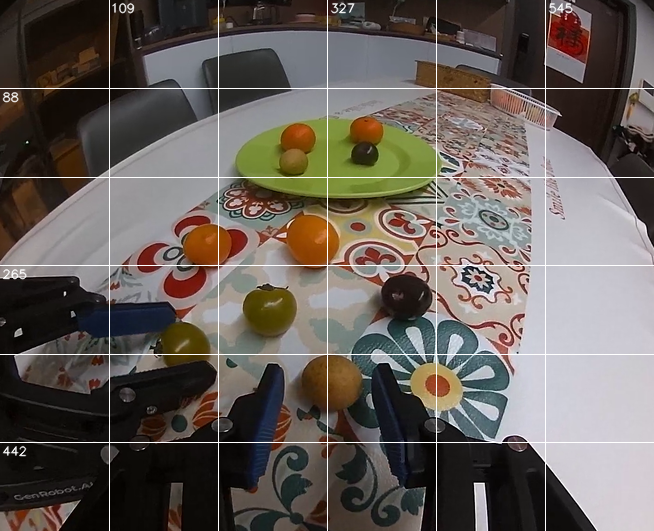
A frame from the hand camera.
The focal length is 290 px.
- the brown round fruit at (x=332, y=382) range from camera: 11.1 cm
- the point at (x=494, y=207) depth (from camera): 25.5 cm
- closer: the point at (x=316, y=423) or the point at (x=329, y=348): The point at (x=316, y=423)
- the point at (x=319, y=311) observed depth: 16.6 cm
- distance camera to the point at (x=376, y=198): 25.2 cm
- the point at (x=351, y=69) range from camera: 154.1 cm
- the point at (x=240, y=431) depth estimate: 7.3 cm
